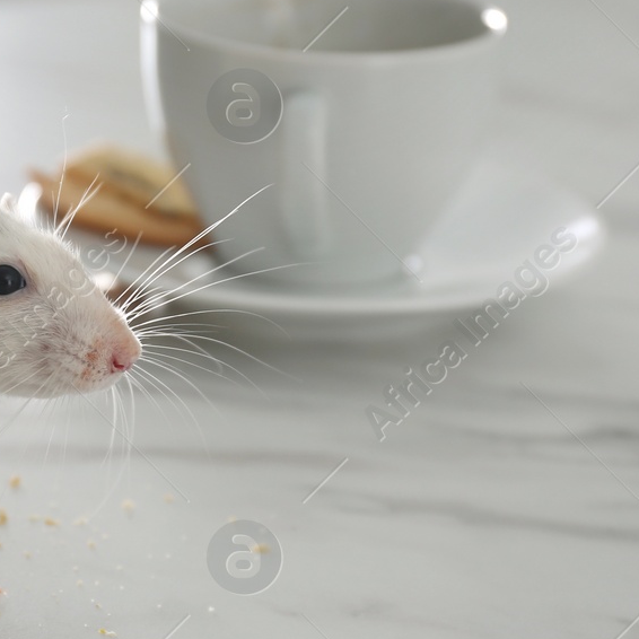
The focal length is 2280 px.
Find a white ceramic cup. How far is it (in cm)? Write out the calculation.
Pixel: (317, 117)
Edges: (145, 73), (476, 154)
Size in pixels = √((476 - 145)² + (154 - 73)²) = 341 px
Physical size ≈ 8.9 cm
Distance = focal length · physical size / size in pixels = 2280 · 8.9 / 341 = 59.5 cm
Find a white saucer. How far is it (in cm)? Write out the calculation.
Pixel: (399, 302)
Edges: (90, 269), (605, 230)
Size in pixels = √((605 - 90)² + (269 - 230)²) = 516 px
Physical size ≈ 13.8 cm
Distance = focal length · physical size / size in pixels = 2280 · 13.8 / 516 = 61.0 cm
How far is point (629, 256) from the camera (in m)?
0.666
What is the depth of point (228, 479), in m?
0.543
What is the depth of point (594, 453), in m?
0.556
